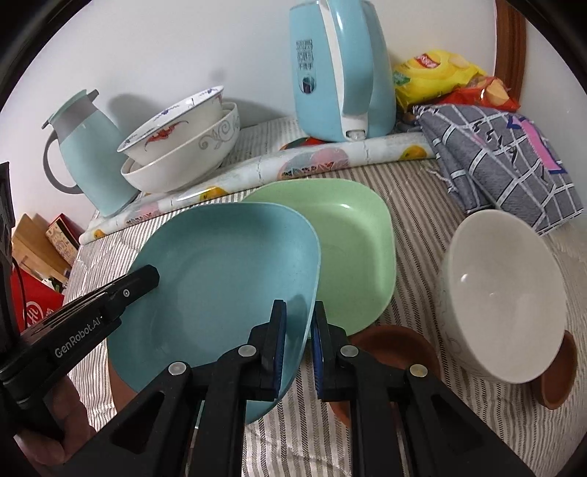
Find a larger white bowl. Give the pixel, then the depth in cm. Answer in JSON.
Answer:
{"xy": [183, 161], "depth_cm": 22.0}

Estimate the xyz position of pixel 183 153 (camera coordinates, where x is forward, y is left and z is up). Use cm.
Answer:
(21.1, 12.8, 10.7)

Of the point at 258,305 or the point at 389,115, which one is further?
the point at 389,115

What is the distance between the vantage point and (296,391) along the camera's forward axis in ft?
0.461

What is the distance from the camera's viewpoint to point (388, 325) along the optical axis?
128 mm

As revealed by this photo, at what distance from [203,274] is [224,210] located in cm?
5.1

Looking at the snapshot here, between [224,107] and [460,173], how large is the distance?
31.9 cm

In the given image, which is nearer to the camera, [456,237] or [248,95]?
[456,237]

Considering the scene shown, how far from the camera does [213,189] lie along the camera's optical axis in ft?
0.811

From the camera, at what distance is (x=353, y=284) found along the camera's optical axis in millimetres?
176

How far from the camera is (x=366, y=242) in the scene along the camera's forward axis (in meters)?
0.192

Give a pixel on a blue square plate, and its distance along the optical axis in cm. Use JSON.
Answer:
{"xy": [228, 272], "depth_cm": 15.8}

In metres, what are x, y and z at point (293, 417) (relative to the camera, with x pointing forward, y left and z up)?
(0.130, 0.004, -0.119)

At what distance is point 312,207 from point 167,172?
17.4 centimetres

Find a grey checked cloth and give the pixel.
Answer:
(506, 158)

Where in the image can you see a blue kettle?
(341,73)

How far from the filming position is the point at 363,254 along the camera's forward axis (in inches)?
7.39

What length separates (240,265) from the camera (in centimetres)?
15.8

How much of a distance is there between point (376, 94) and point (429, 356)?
0.874ft

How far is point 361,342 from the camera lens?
0.127 meters

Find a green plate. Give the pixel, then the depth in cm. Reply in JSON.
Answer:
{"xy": [352, 250], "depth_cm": 19.3}

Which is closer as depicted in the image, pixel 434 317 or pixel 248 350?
pixel 248 350
